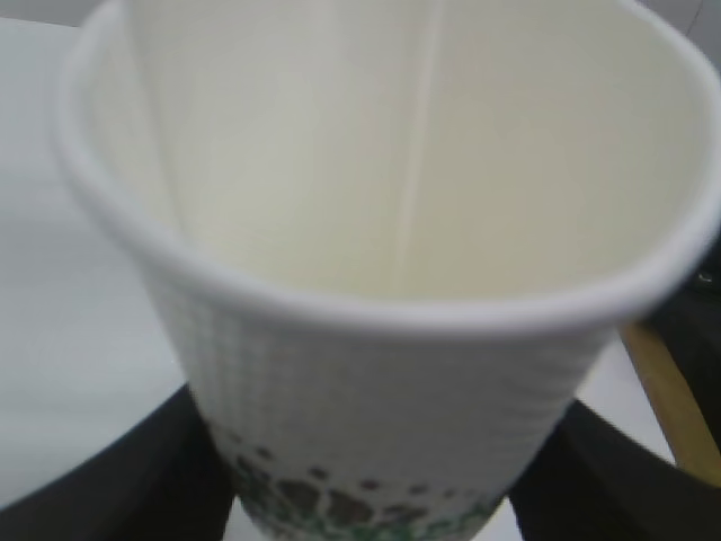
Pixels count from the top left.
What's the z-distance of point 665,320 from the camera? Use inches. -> 11.5 in
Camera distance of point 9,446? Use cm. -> 20.9 cm
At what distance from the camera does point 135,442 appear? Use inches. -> 3.1 in
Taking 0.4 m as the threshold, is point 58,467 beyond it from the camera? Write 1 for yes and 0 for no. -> 0
